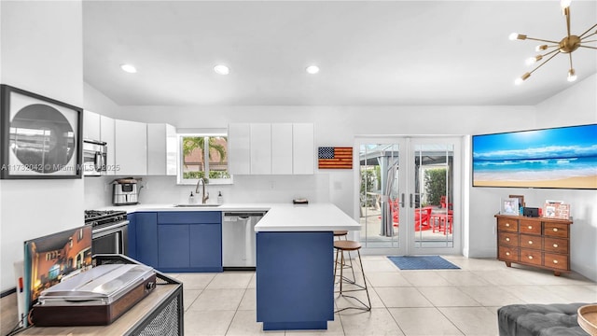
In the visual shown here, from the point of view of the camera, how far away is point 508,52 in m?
3.16

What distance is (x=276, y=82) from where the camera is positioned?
384 centimetres

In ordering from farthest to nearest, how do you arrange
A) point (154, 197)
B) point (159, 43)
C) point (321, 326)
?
point (154, 197), point (159, 43), point (321, 326)

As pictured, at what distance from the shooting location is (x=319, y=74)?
143 inches

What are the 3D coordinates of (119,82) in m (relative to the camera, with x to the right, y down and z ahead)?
(-2.42, -1.15, 3.82)

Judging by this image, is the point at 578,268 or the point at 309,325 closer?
the point at 309,325

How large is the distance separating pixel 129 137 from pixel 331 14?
10.4 ft

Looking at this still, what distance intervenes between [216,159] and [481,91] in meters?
4.16

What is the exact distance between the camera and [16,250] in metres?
1.14

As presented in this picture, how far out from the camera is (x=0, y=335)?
1004 mm

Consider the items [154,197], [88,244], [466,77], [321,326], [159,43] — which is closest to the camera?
[88,244]

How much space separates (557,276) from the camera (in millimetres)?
3754

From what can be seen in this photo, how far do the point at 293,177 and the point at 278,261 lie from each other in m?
2.21

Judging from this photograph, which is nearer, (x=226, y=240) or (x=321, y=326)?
(x=321, y=326)

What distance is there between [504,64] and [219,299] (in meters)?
4.31

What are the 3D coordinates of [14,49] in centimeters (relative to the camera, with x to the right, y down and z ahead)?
(-116, -49, 116)

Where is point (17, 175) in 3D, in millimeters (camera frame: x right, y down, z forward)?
(-1138, 28, 1143)

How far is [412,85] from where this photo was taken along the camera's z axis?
3.91 m

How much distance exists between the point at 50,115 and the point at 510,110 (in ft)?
18.6

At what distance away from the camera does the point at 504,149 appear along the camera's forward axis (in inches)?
166

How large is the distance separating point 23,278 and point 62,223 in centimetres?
42

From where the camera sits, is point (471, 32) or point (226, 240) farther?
point (226, 240)

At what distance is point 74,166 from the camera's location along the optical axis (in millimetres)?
1443
